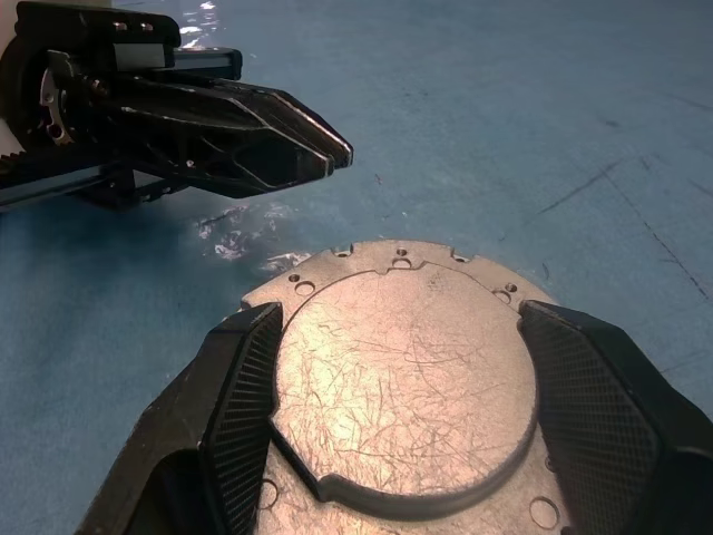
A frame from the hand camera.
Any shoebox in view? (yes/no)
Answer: no
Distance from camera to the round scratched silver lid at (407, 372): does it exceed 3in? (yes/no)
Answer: yes
